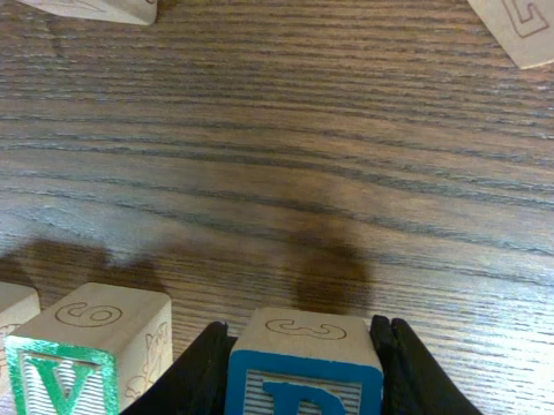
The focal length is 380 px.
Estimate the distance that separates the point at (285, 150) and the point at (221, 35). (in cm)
3.4 centimeters.

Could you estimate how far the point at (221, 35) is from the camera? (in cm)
9.7 centimeters.

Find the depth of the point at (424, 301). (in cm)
10.5 centimeters.

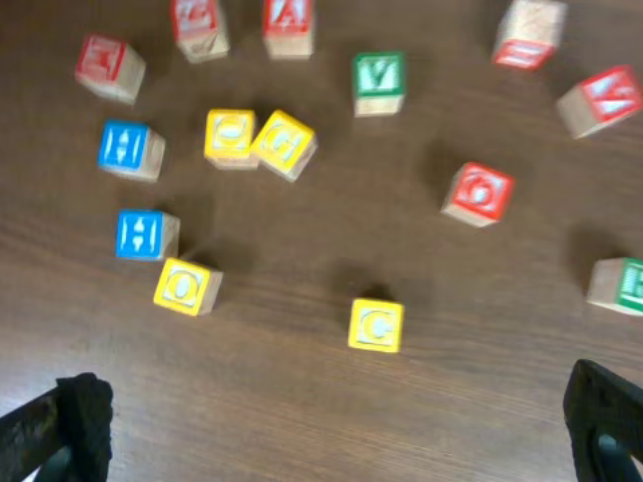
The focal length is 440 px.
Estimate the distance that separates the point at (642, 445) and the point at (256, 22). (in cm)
33.4 centimeters.

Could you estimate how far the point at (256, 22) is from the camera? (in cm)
32.0 centimeters.

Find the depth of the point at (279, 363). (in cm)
29.8 centimeters.

